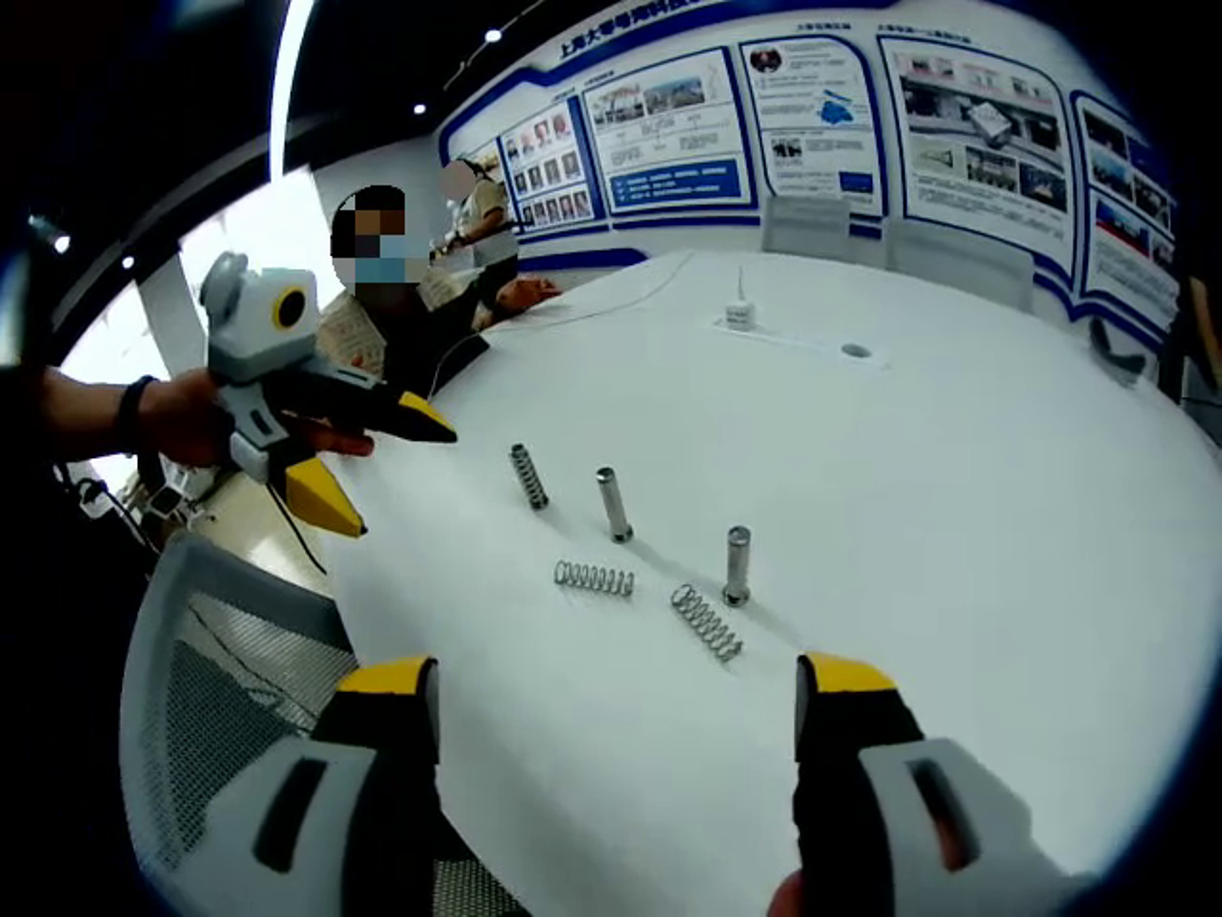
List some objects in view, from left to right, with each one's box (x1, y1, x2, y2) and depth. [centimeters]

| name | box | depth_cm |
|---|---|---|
| wall poster | [500, 99, 605, 235] | 255.6 |
| metal spring | [510, 443, 550, 510] | 29.2 |
| metal spring | [554, 560, 634, 598] | 25.9 |
| silver metal pin | [596, 466, 634, 544] | 27.6 |
| metal spring | [670, 585, 743, 663] | 22.7 |
| silver metal pin | [722, 525, 750, 608] | 21.8 |
| small white device | [724, 269, 756, 331] | 50.4 |
| gray mesh chair | [762, 197, 852, 262] | 155.5 |

